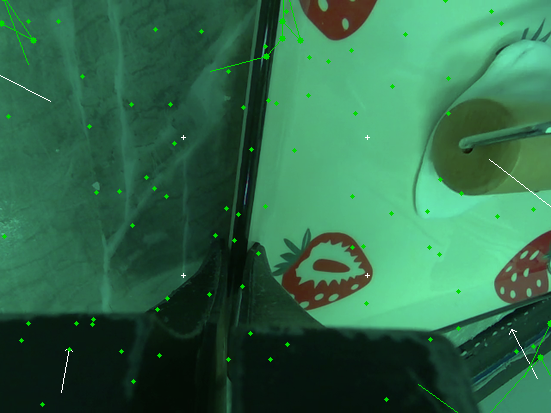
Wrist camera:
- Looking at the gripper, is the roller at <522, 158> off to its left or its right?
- right
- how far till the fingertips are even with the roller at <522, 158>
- approximately 0.027 meters
